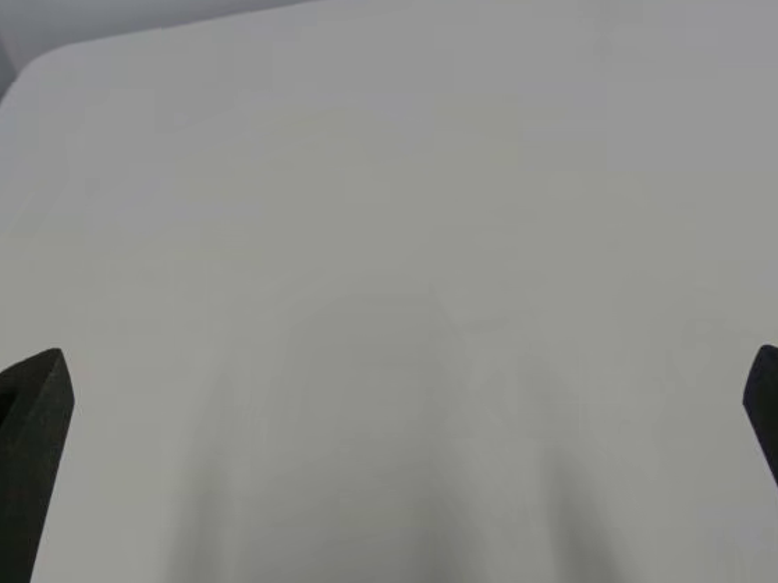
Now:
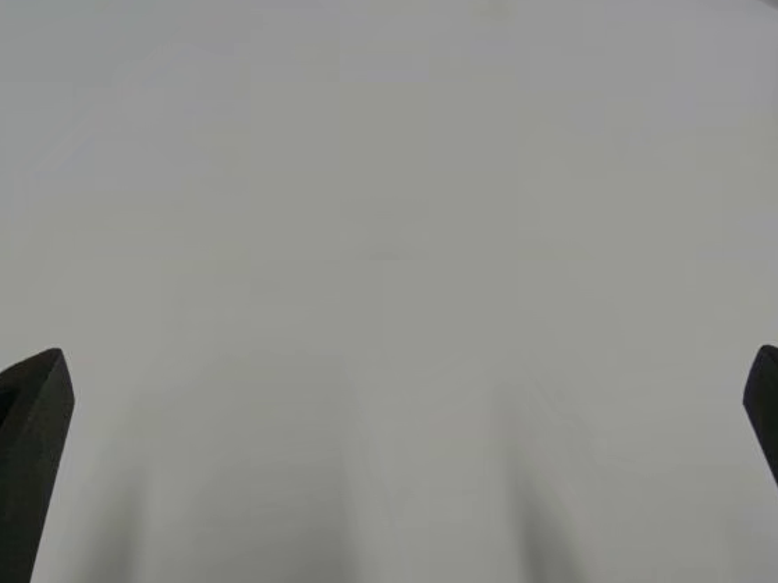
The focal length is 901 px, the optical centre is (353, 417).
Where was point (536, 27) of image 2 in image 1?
[651, 42]
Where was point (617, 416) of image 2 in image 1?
[751, 508]
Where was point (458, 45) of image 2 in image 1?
[569, 70]
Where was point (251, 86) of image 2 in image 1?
[360, 132]
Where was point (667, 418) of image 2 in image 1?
out of view
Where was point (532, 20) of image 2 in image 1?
[647, 34]
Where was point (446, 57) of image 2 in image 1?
[557, 86]
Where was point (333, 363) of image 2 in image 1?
[456, 450]
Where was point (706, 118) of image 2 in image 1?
out of view
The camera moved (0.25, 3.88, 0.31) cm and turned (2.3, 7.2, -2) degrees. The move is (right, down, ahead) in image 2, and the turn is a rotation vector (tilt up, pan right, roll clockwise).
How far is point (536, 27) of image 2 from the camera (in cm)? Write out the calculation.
In image 1: (651, 42)
Lens distortion: small
Corrected for the turn = (651, 42) rotated by (-2.3, -7.2, 2) degrees = (538, 103)
Disparity in y = 103 - 27 = 76 px
Pixels from centre = 103 - 417 = -314 px
Depth = (focal length * move down - pixels from centre * move ahead) / disparity = (901 * 3.88 - (-314) * 0.31) / 76 = (3495.88 - (-97.34)) / 76 = 3593.22 / 76 = 47.3 cm
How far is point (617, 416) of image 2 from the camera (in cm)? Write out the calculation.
In image 1: (751, 508)
Lens distortion: small
Corrected for the turn = (751, 508) rotated by (-2.3, -7.2, 2) degrees = (620, 551)
Disparity in y = 551 - 416 = 135 px
Pixels from centre = 551 - 417 = 134 px
Depth = (focal length * move down - pixels from centre * move ahead) / disparity = (901 * 3.88 - 134 * 0.31) / 135 = (3495.88 - 41.54) / 135 = 3454.34 / 135 = 25.6 cm
